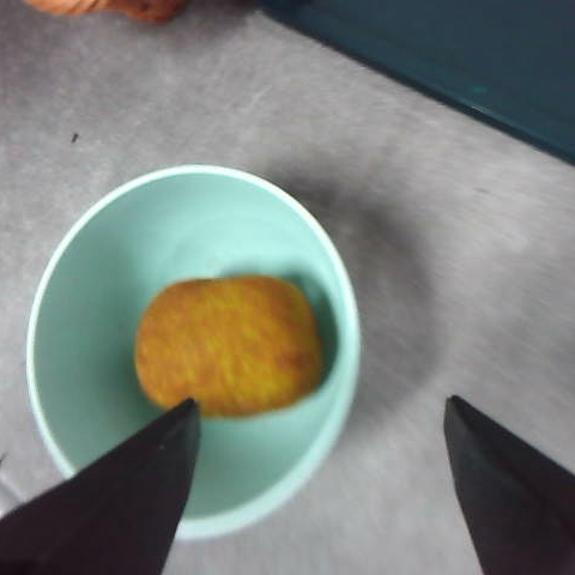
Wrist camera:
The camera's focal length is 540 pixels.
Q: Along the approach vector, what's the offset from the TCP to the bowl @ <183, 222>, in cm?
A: about 10.4 cm
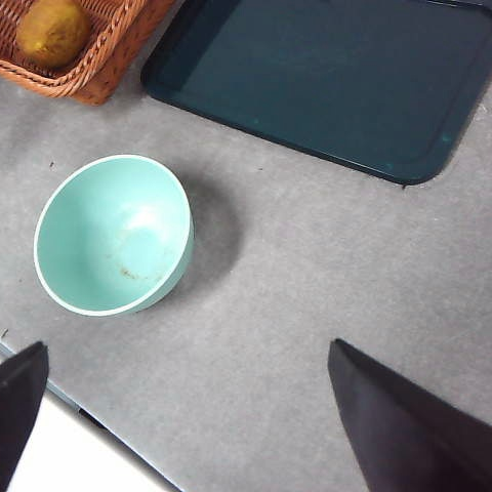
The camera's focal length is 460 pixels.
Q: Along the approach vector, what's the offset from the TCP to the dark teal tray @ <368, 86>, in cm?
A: about 26.9 cm
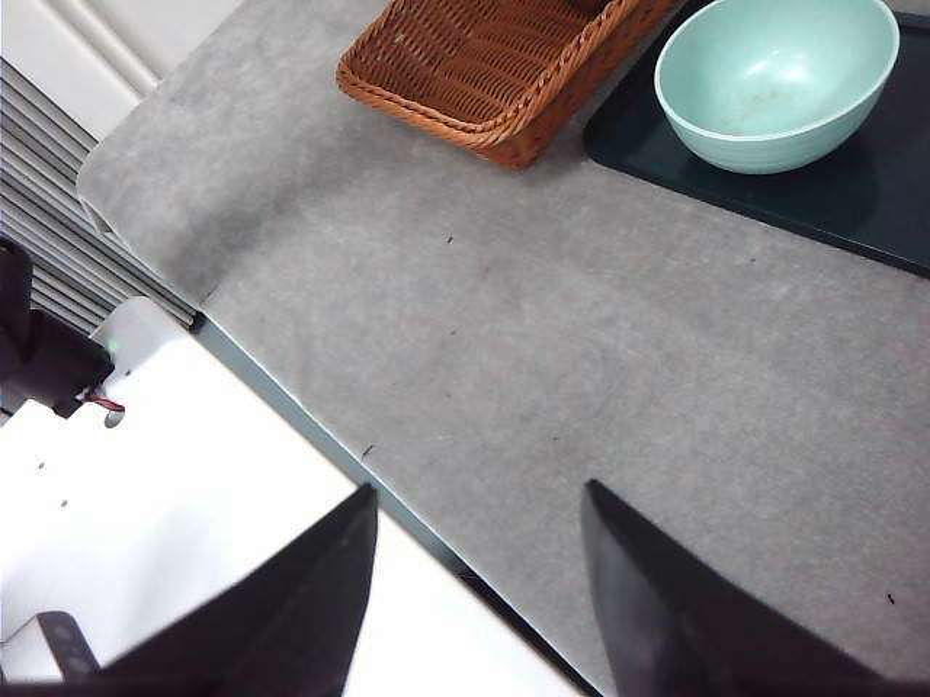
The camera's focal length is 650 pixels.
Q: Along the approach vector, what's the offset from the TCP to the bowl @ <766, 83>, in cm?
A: about 33.0 cm
